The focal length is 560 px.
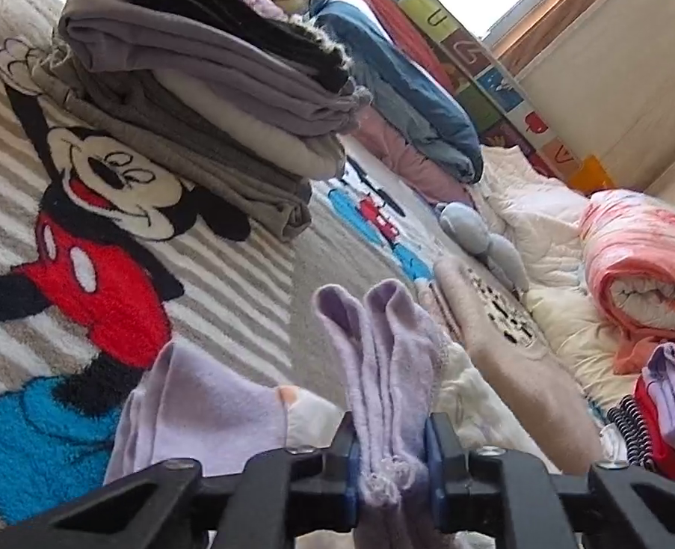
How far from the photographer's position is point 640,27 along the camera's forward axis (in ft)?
5.318

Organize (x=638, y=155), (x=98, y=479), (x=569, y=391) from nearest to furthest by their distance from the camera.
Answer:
(x=98, y=479), (x=569, y=391), (x=638, y=155)

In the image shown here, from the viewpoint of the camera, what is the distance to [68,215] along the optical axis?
27.0 centimetres

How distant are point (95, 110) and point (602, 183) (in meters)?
1.886

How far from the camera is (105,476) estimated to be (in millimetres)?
176

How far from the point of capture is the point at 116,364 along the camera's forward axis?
22.3cm

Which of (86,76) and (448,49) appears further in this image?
(448,49)

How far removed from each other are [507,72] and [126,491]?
180.9cm

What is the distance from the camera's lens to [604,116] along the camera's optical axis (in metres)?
1.789

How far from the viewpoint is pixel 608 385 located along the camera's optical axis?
3.064ft

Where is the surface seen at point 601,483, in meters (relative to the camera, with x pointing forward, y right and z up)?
(0.083, 0.045, -0.036)

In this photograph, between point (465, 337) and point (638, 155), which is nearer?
point (465, 337)

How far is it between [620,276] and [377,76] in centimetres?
68.8

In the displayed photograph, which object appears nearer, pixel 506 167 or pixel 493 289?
pixel 493 289

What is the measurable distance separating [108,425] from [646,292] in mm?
1036

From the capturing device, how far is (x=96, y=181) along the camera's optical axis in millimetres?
315

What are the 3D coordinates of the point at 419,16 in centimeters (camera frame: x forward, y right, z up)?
(154.8, 23.3, 78.1)

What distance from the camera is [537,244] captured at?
1.345 m

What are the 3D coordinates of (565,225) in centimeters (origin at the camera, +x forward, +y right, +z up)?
(135.3, 58.5, 13.1)

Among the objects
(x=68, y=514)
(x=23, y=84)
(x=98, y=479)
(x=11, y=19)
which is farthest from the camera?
(x=11, y=19)

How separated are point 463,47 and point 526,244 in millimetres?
691

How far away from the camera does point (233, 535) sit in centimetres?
7.2

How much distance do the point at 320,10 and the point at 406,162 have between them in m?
0.413
